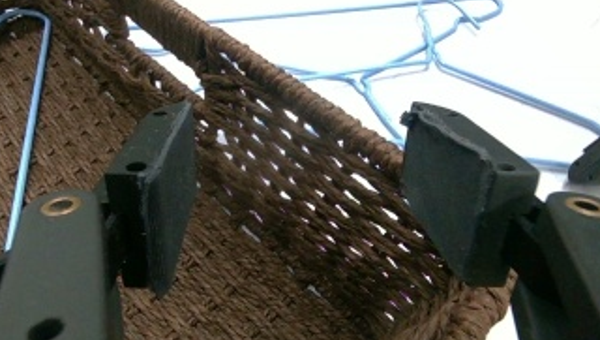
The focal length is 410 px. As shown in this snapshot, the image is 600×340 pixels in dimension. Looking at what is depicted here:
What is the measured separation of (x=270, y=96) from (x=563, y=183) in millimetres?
243

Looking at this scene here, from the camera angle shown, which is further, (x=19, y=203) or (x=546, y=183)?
(x=546, y=183)

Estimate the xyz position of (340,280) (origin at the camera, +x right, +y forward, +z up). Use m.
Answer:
(0.020, 0.209, -0.056)

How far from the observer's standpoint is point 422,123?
0.105m

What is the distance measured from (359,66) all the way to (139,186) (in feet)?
0.994

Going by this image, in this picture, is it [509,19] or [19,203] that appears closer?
[19,203]

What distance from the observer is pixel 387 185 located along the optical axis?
0.485ft

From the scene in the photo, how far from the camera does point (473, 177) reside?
0.281 feet

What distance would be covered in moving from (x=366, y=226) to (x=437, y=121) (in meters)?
0.073

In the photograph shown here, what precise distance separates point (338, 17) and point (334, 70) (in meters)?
0.078

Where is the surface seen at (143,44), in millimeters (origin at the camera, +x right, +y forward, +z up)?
(-132, 334, 106)

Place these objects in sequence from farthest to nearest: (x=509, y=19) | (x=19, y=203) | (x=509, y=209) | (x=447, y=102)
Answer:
(x=509, y=19) > (x=447, y=102) > (x=19, y=203) > (x=509, y=209)

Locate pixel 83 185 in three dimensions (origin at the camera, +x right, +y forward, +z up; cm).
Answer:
(-13.5, 24.5, -0.9)

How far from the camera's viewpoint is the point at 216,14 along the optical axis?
0.372m

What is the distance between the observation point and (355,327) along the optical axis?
8.57 inches

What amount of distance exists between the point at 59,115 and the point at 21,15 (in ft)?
0.397

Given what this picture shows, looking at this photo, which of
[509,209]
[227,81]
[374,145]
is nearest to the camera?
[509,209]

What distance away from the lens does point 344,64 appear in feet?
1.155

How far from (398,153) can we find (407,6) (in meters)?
0.329

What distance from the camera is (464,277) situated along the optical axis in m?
0.090

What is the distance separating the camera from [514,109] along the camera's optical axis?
1.126 feet

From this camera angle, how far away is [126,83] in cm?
25.7

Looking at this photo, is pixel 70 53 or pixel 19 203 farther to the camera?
pixel 70 53
